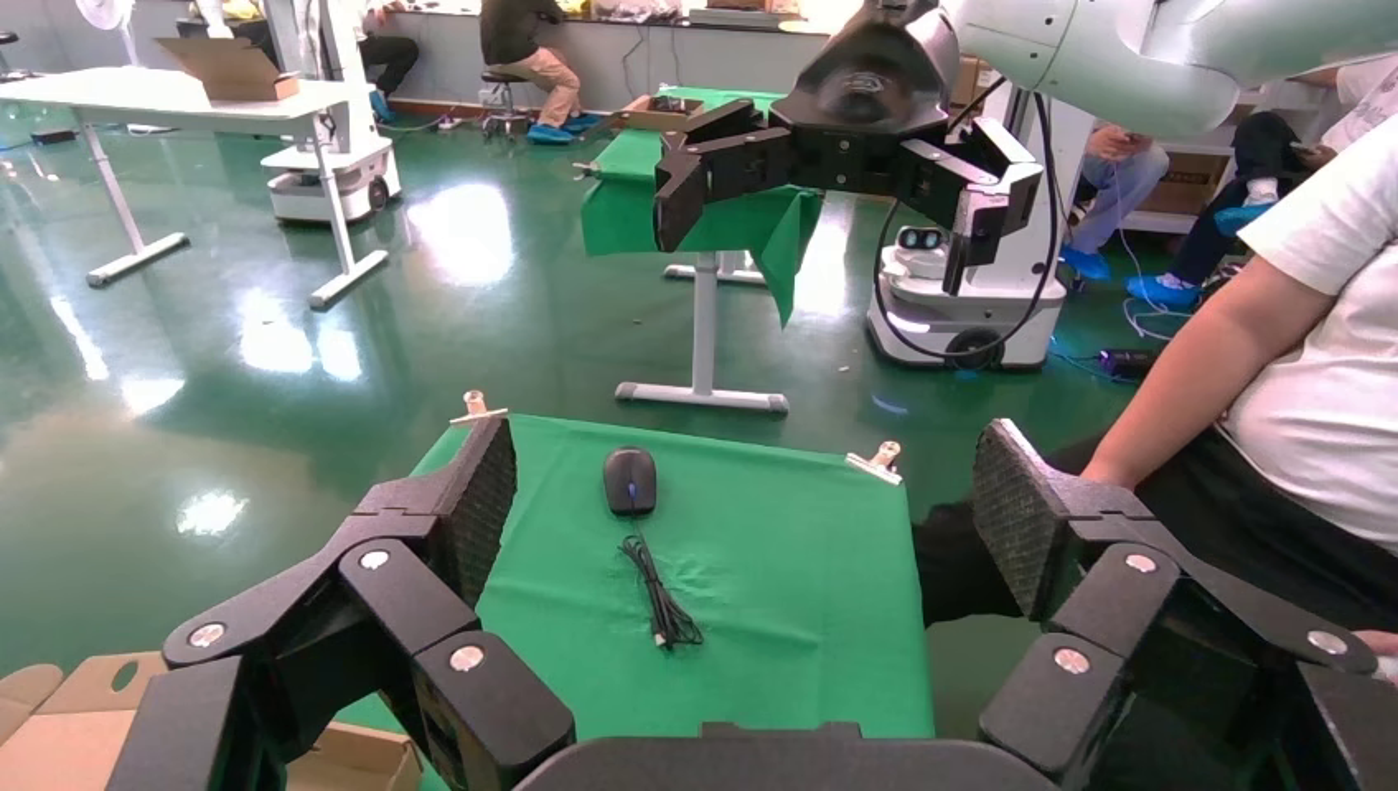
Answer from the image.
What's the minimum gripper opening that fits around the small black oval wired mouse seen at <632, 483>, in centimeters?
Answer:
5.9 cm
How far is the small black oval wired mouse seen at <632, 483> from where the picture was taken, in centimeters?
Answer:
80.1 cm
